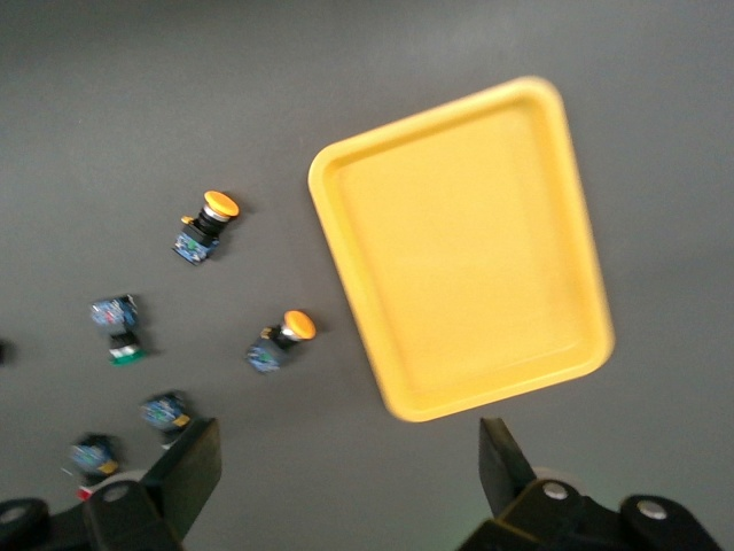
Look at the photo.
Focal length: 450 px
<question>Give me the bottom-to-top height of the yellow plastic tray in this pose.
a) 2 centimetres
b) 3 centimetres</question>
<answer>b</answer>
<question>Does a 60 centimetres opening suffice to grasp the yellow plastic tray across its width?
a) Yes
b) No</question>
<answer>a</answer>
